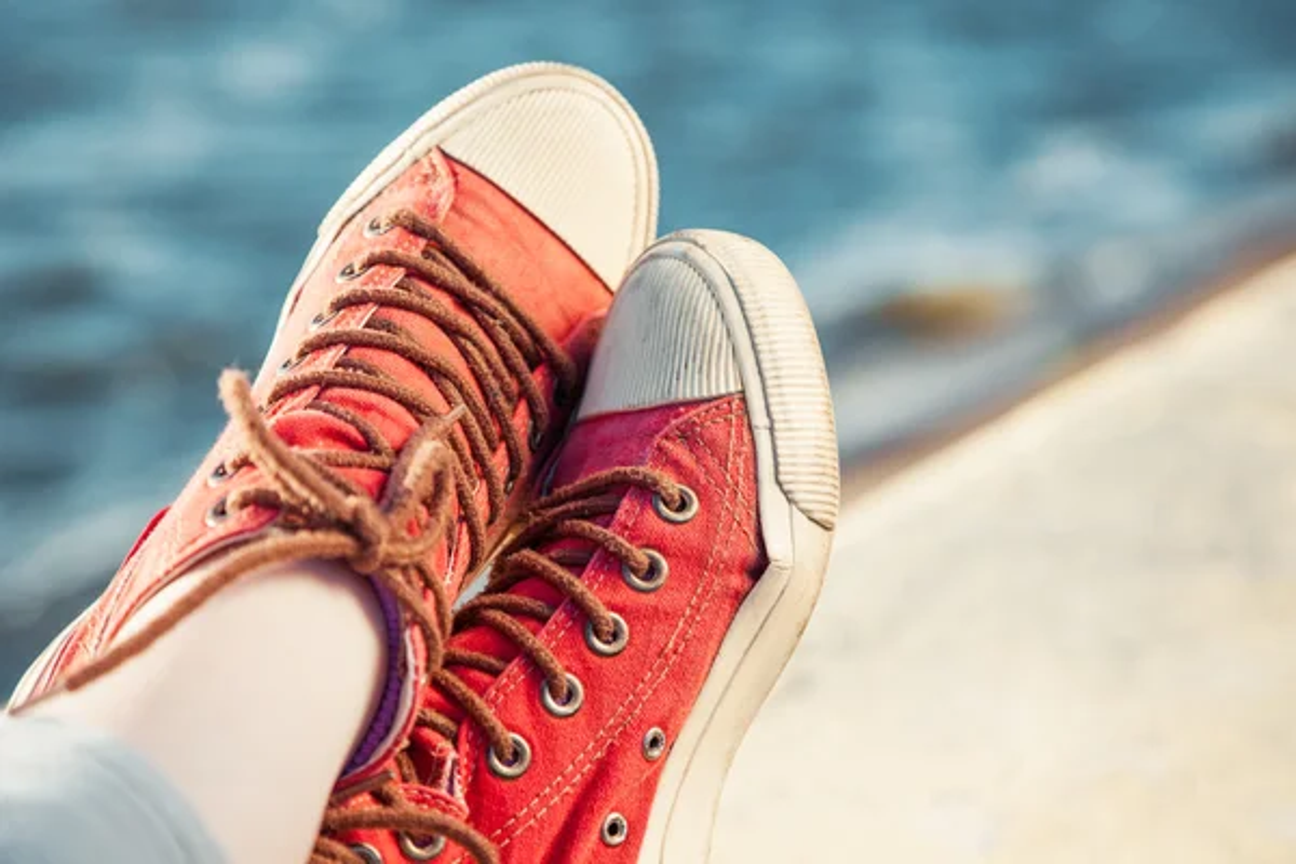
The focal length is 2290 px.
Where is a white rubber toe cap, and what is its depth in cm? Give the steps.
Pixel: (536, 158)
Endpoints: (389, 145), (653, 171)
Size in the image = √((653 - 389)² + (171 - 145)²) = 265 px
Actual size ≈ 9.1 cm
Distance = focal length × actual size / size in the image = 2290 × 9.1 / 265 = 78.6 cm
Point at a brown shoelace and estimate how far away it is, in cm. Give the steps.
Pixel: (413, 469)
Endpoints: (29, 707), (500, 288)
Size in the image = √((500 - 29)² + (707 - 288)²) = 630 px
Actual size ≈ 17.3 cm
Distance = focal length × actual size / size in the image = 2290 × 17.3 / 630 = 62.9 cm
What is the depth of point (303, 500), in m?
0.59
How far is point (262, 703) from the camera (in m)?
0.58
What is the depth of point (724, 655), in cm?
69.9
